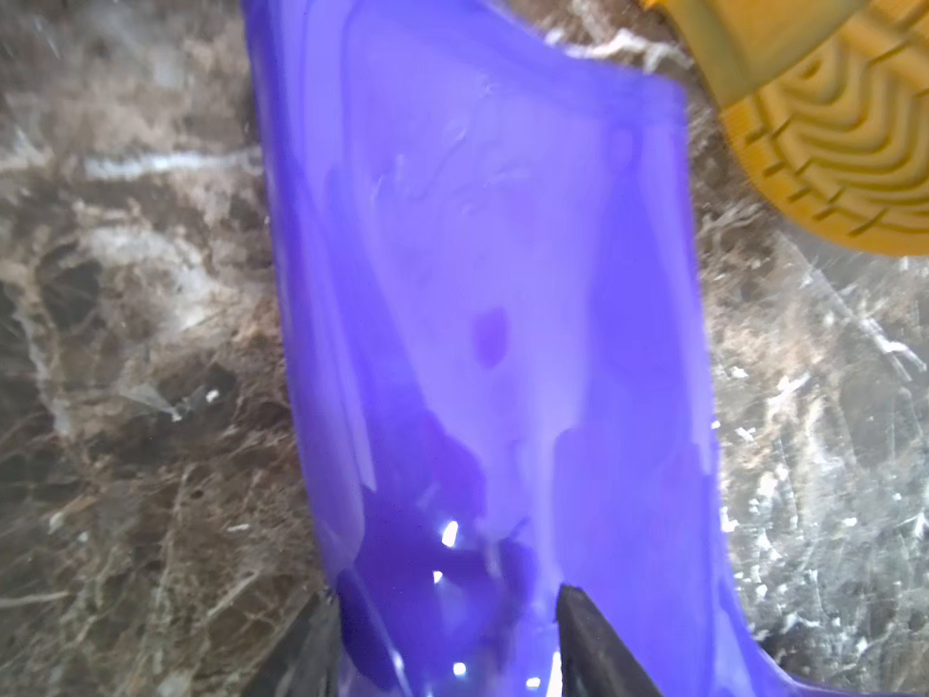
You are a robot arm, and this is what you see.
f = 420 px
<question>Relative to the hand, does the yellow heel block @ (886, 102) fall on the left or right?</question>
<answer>Right!</answer>
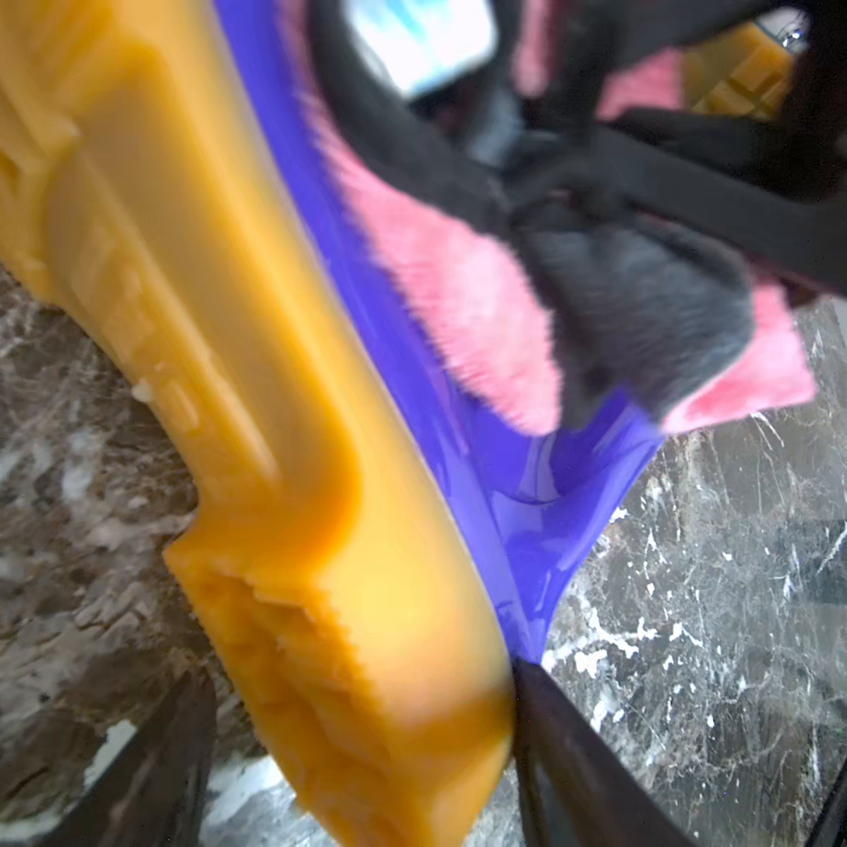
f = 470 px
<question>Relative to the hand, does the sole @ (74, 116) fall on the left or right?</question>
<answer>Left!</answer>
